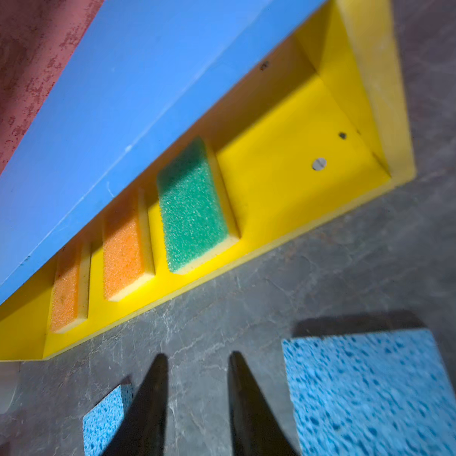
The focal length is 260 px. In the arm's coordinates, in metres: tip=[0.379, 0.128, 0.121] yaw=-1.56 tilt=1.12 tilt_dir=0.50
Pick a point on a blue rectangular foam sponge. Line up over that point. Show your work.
Blue rectangular foam sponge: at (372, 396)
Going straight down, the gripper lands at: (301, 361)
Offset right in the picture ~ 0.033 m
Offset up in the picture ~ -0.015 m
Picture right, in the arm's axes = (cos(yaw), sin(yaw)) = (cos(-1.56), sin(-1.56)) = (0.011, -1.000)
Picture up, in the arm's axes = (-sin(yaw), cos(yaw)) = (1.000, 0.011)
Move = offset right * picture right + offset up * picture up = 0.033 * (0.011, -1.000) + (-0.015) * (1.000, 0.011) = (-0.015, -0.033) m
Goal = tip + move = (0.379, 0.128) + (-0.015, -0.033) = (0.364, 0.095) m
Distance to move = sqrt((-0.015)**2 + (-0.033)**2) = 0.036 m
Lined up already (within 0.02 m)? 0.036 >= 0.02, so no
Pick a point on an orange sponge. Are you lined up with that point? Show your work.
Orange sponge: at (127, 238)
Going straight down, the gripper lands at: (301, 361)
Offset right in the picture ~ -0.170 m
Offset up in the picture ~ 0.117 m
Picture right, in the arm's axes = (cos(yaw), sin(yaw)) = (cos(-1.56), sin(-1.56)) = (0.011, -1.000)
Picture up, in the arm's axes = (-sin(yaw), cos(yaw)) = (1.000, 0.011)
Move = offset right * picture right + offset up * picture up = -0.170 * (0.011, -1.000) + 0.117 * (1.000, 0.011) = (0.115, 0.171) m
Goal = tip + move = (0.379, 0.128) + (0.115, 0.171) = (0.494, 0.299) m
Distance to move = sqrt(0.115**2 + 0.171**2) = 0.206 m
Lined up (within 0.02 m)? 0.206 >= 0.02, so no
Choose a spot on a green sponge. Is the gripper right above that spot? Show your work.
Green sponge: at (200, 228)
Going straight down, the gripper lands at: (301, 361)
Offset right in the picture ~ -0.060 m
Offset up in the picture ~ 0.096 m
Picture right, in the arm's axes = (cos(yaw), sin(yaw)) = (cos(-1.56), sin(-1.56)) = (0.011, -1.000)
Picture up, in the arm's axes = (-sin(yaw), cos(yaw)) = (1.000, 0.011)
Move = offset right * picture right + offset up * picture up = -0.060 * (0.011, -1.000) + 0.096 * (1.000, 0.011) = (0.095, 0.061) m
Goal = tip + move = (0.379, 0.128) + (0.095, 0.061) = (0.474, 0.189) m
Distance to move = sqrt(0.095**2 + 0.061**2) = 0.113 m
Lined up (within 0.02 m)? 0.113 >= 0.02, so no
